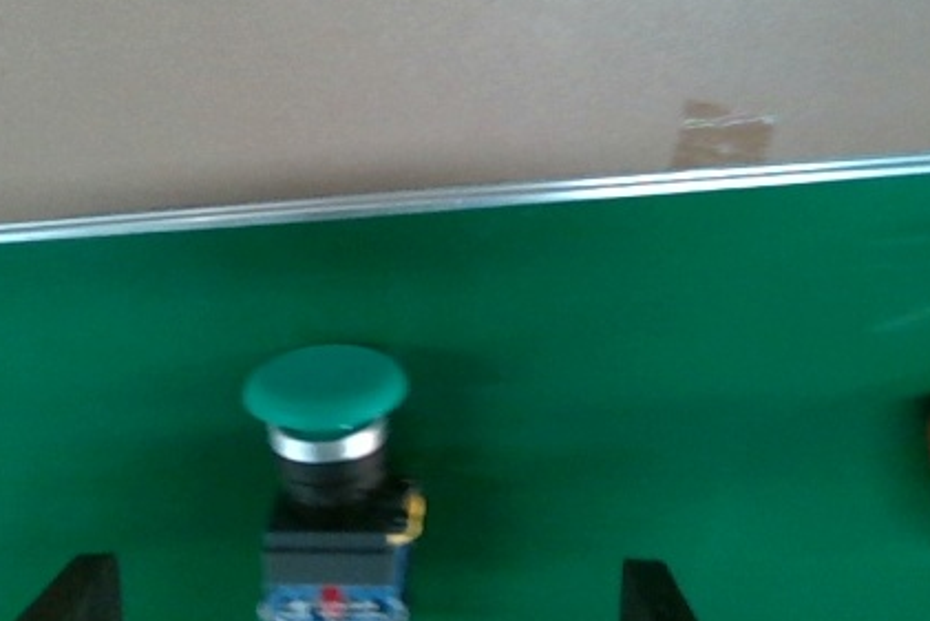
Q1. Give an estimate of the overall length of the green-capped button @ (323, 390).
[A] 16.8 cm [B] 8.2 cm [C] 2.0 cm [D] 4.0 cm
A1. [D] 4.0 cm

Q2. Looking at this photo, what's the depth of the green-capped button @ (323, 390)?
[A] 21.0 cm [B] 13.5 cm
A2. [A] 21.0 cm

